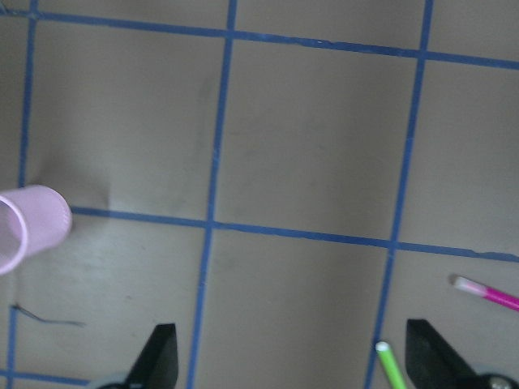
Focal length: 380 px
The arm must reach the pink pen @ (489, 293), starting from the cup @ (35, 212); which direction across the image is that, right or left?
right
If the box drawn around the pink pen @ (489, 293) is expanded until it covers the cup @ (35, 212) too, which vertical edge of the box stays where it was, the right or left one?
right
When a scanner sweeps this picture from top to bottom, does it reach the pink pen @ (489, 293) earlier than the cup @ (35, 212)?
no
